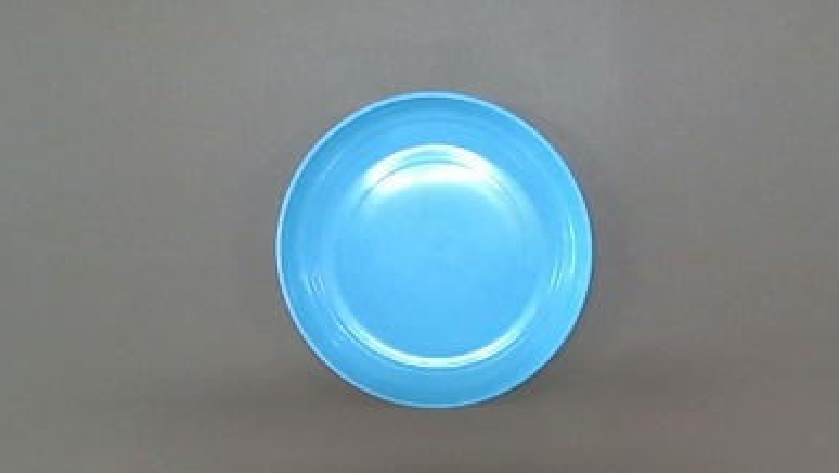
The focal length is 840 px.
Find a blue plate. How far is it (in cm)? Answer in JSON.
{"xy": [434, 233], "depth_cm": 54.4}
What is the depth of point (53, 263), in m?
0.544
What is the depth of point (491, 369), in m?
0.550
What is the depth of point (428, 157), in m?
0.536
